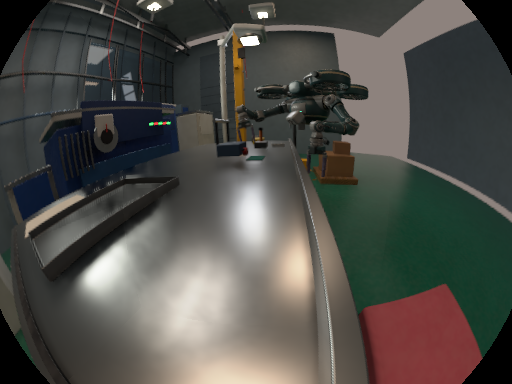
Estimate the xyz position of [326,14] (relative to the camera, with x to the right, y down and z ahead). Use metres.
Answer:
(2.762, -6.954, 3.562)

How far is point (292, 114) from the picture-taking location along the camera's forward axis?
98.8 cm

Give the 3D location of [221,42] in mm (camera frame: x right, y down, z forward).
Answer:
(-1017, -4406, 3552)

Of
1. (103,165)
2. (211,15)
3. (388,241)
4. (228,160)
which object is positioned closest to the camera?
(228,160)

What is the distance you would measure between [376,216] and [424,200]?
5.257 ft

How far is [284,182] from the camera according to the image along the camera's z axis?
0.572 m

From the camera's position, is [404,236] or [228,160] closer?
[228,160]

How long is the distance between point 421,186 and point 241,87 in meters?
4.686

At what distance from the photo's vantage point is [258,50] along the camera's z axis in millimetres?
5334

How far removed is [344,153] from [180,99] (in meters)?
7.341

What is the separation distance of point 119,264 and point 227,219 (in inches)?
9.42

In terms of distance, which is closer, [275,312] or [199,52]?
[275,312]

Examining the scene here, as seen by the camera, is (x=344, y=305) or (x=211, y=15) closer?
(x=344, y=305)

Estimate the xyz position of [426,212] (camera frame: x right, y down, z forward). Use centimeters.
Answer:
(269.2, 32.4, 169.2)

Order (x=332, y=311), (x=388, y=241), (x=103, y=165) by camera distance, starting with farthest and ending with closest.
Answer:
(x=388, y=241) → (x=103, y=165) → (x=332, y=311)

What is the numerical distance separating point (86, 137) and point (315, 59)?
7.553 metres

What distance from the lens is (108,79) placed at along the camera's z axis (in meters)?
2.818

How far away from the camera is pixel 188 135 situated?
148.04 inches

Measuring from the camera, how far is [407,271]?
928 millimetres

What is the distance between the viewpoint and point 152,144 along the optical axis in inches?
72.73

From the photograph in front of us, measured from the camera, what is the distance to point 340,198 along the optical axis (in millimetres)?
2431

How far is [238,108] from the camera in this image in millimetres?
1042

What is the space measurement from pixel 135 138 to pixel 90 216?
1.553 metres
